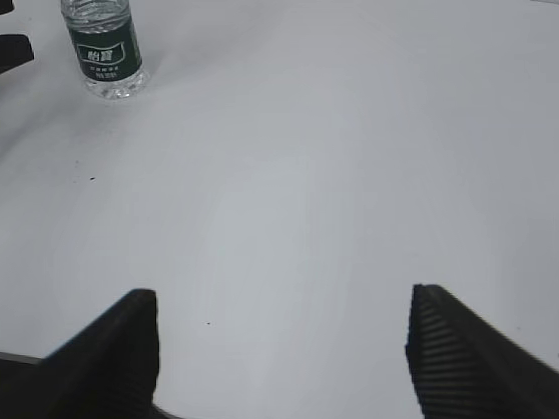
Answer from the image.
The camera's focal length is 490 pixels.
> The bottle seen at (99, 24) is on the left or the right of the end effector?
Left
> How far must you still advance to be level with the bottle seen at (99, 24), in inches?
Around 14.6 inches
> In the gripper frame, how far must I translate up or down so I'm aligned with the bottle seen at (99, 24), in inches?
Up by 2.0 inches
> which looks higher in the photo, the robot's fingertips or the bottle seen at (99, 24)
The bottle seen at (99, 24)
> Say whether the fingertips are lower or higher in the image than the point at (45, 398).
Higher
